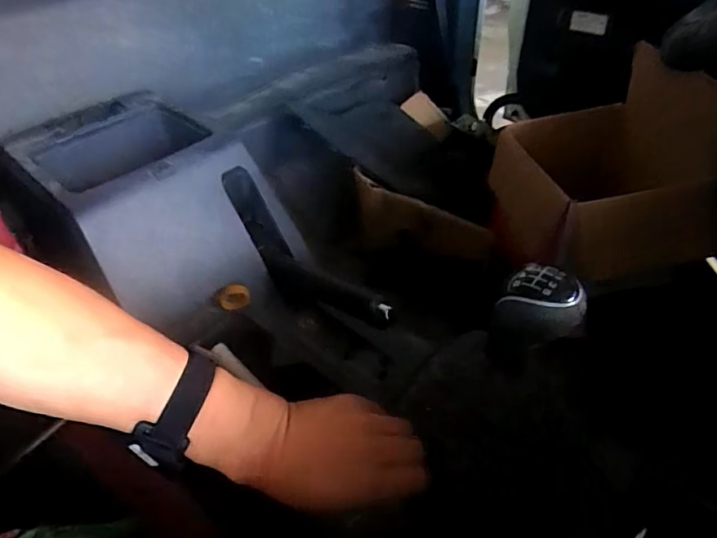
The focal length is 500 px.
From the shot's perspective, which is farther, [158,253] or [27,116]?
[27,116]

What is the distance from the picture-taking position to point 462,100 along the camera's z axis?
1.139 m

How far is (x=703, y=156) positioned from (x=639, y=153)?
0.303ft

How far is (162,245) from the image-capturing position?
54.2 centimetres

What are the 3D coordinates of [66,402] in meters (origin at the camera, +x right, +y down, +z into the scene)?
(-0.173, 0.079, 0.296)

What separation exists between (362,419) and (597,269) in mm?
492

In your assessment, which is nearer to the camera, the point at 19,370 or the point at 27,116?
the point at 19,370

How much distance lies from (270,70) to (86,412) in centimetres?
76.2

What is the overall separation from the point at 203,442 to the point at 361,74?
88.8cm

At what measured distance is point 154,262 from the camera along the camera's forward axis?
0.538 metres

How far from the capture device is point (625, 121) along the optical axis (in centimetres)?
82.6

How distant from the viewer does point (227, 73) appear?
34.48 inches

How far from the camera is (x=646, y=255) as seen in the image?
0.684 metres

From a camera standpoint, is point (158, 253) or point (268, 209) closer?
point (158, 253)

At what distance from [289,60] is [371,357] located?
60.5 centimetres

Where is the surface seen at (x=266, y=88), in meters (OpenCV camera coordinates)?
(-0.168, -0.329, 0.909)

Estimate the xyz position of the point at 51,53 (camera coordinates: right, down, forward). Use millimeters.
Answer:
(-416, -292, 675)

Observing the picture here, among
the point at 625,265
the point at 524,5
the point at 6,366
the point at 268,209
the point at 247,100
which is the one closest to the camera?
the point at 6,366

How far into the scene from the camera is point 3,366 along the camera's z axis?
273 millimetres

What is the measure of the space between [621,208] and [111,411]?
0.625 m

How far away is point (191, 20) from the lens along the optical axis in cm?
81.0

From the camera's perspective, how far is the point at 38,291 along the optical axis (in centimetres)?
28.7

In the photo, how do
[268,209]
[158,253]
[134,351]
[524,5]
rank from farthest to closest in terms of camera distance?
[524,5] → [268,209] → [158,253] → [134,351]
